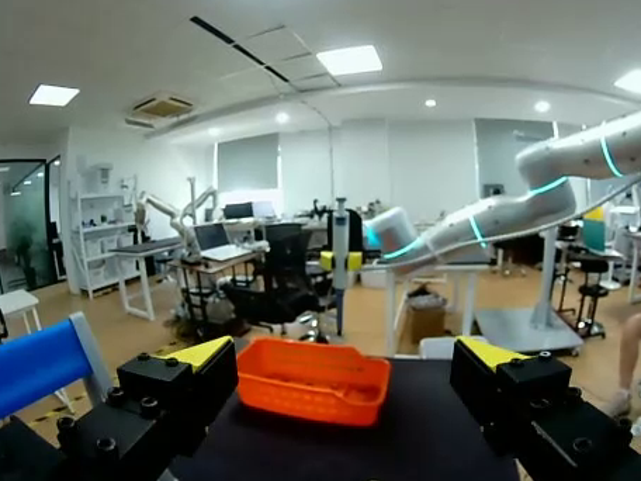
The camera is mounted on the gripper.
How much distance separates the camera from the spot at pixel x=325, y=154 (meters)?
It's about 5.395 m away.
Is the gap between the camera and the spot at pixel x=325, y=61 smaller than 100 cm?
no
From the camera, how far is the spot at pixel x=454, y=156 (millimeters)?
The depth is 4649 mm.
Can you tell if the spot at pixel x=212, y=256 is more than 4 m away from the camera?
no
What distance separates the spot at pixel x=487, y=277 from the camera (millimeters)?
It's about 3615 mm away.
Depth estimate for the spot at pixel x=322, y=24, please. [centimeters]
Around 201.4 cm.
